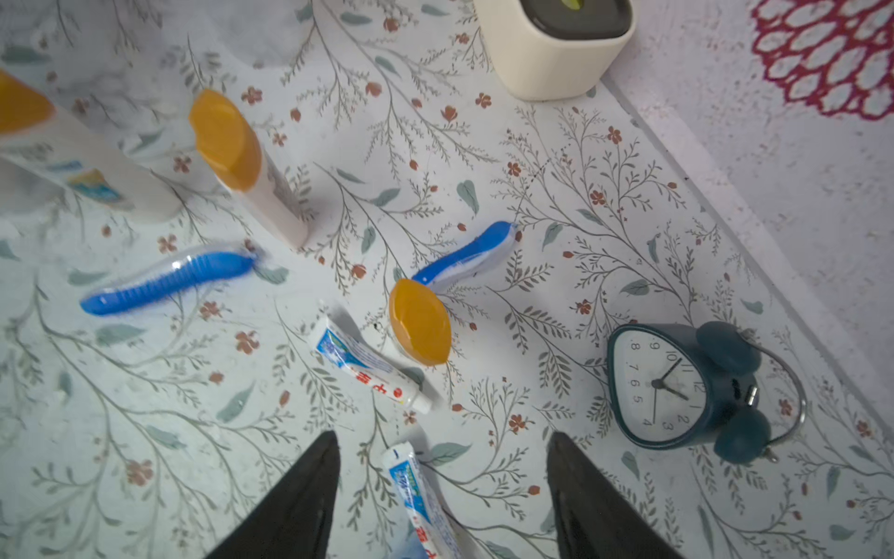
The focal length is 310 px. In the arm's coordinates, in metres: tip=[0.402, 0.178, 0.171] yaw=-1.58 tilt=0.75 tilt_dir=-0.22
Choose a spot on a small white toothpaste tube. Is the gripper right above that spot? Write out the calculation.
Small white toothpaste tube: pixel (370, 365)
Going straight down, the gripper lands at: (407, 400)
Offset right in the picture: about -0.028 m
Offset up in the picture: about 0.023 m
Picture right, in the arm's axes = (cos(yaw), sin(yaw)) = (cos(-1.58), sin(-1.58)) = (-0.009, -1.000)
Picture up, in the arm's axes = (-sin(yaw), cos(yaw)) = (1.000, -0.009)
Move = offset right * picture right + offset up * picture up = -0.028 * (-0.009, -1.000) + 0.023 * (1.000, -0.009) = (0.023, 0.028) m
New position = tip + move = (0.402, 0.178) + (0.023, 0.028) = (0.425, 0.206) m
Length of the move = sqrt(0.023^2 + 0.028^2) = 0.036 m
Lined up (within 0.02 m)? 0.036 >= 0.02, so no
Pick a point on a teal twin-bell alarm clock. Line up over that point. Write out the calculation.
Teal twin-bell alarm clock: pixel (676, 386)
Going straight down, the gripper lands at: (407, 400)
Offset right in the picture: about 0.191 m
Offset up in the picture: about 0.012 m
Picture right, in the arm's axes = (cos(yaw), sin(yaw)) = (cos(-1.58), sin(-1.58)) = (-0.009, -1.000)
Picture up, in the arm's axes = (-sin(yaw), cos(yaw)) = (1.000, -0.009)
Move = offset right * picture right + offset up * picture up = 0.191 * (-0.009, -1.000) + 0.012 * (1.000, -0.009) = (0.010, -0.191) m
New position = tip + move = (0.402, 0.178) + (0.010, -0.191) = (0.412, -0.013) m
Length of the move = sqrt(0.010^2 + (-0.191)^2) = 0.191 m
Lined up already (within 0.02 m)? 0.191 >= 0.02, so no
